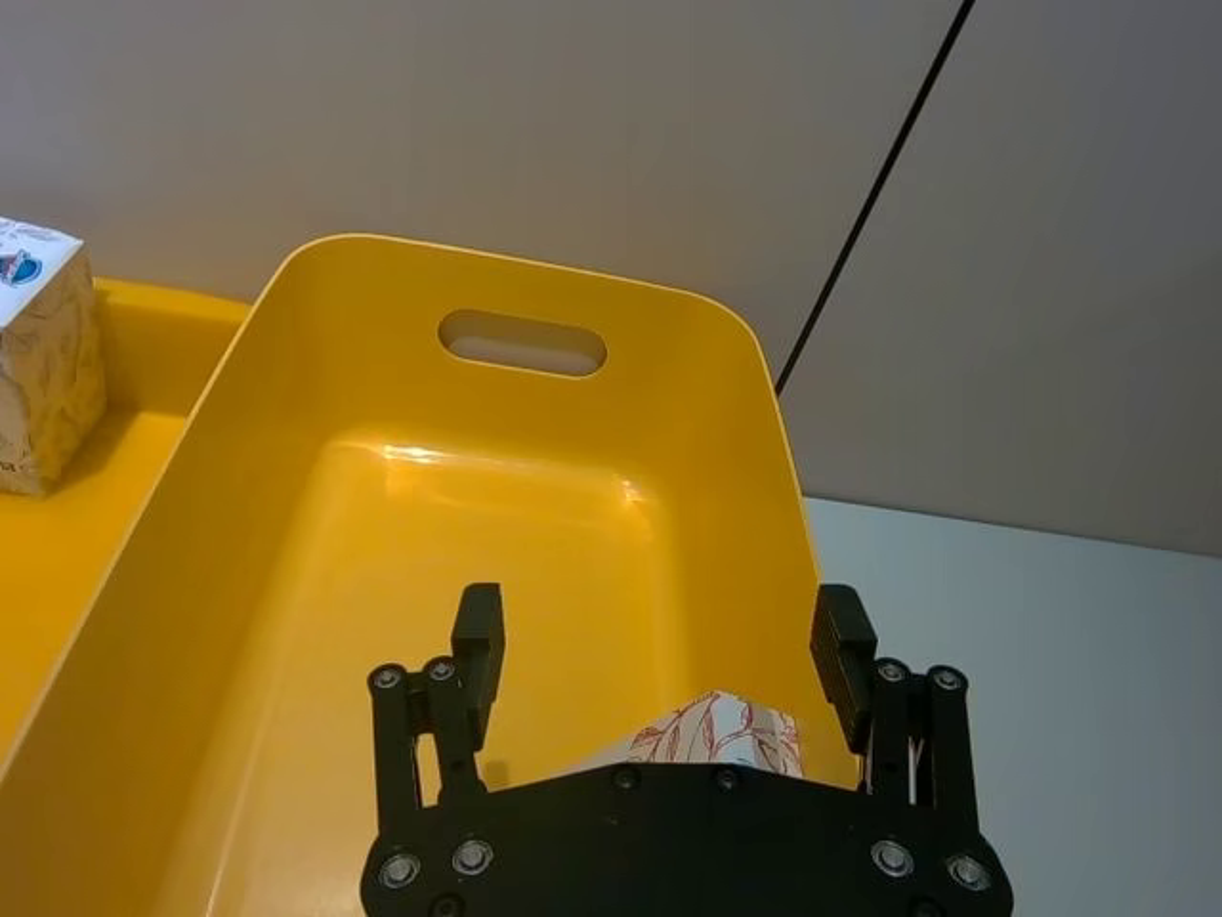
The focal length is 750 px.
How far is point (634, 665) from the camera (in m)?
0.34
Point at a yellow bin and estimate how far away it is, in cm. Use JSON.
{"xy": [426, 421], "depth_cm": 38.8}
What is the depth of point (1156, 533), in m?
0.46
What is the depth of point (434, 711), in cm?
14.0
